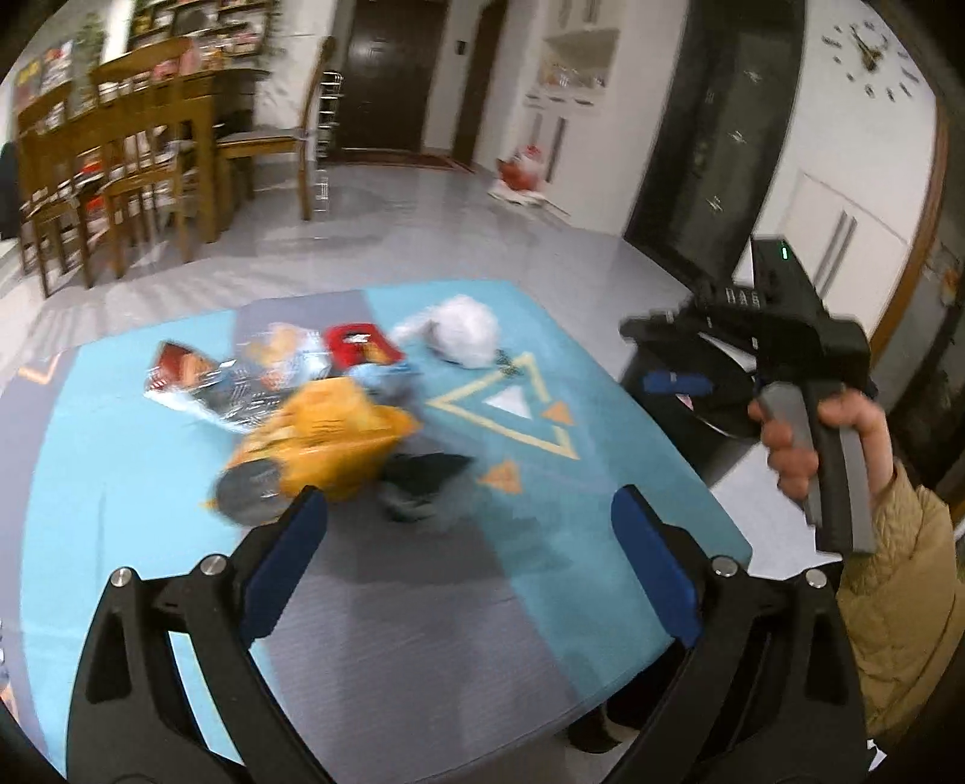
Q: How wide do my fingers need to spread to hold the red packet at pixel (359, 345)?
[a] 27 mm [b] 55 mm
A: [b] 55 mm
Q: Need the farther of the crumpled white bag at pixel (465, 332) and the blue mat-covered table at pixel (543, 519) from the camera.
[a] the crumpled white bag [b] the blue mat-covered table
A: [a] the crumpled white bag
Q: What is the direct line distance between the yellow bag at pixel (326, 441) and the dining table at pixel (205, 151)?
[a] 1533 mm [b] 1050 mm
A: [a] 1533 mm
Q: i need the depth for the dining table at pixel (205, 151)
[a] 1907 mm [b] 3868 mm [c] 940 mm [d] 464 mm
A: [c] 940 mm
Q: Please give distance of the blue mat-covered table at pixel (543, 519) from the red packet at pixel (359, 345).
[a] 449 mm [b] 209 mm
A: [b] 209 mm
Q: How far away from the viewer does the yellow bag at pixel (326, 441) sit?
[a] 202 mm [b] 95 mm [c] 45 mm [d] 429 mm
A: [a] 202 mm
